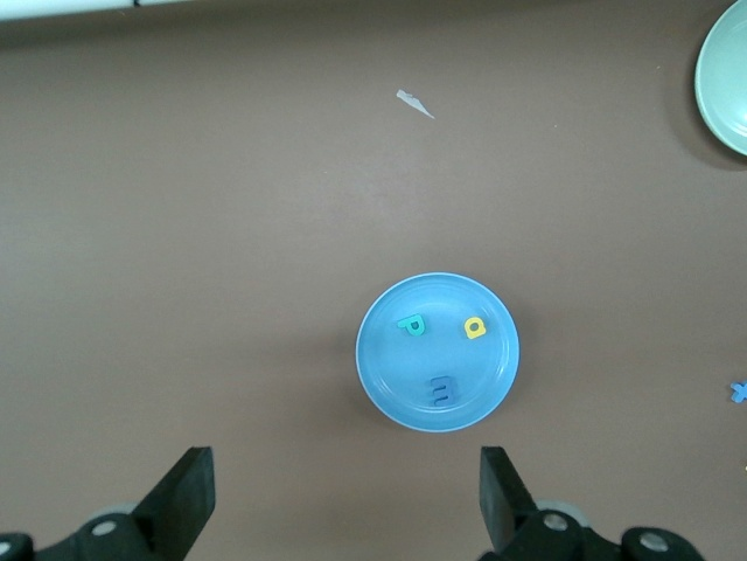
<question>Measured only along the gripper's pointing direction, how far away from the fingertips is the blue plate at pixel <385, 386>? No need to be exact.</question>
<answer>15 inches.</answer>
<question>You're trying to reach the blue plate at pixel <385, 386>. Move left or right?</question>
<answer>Right.</answer>
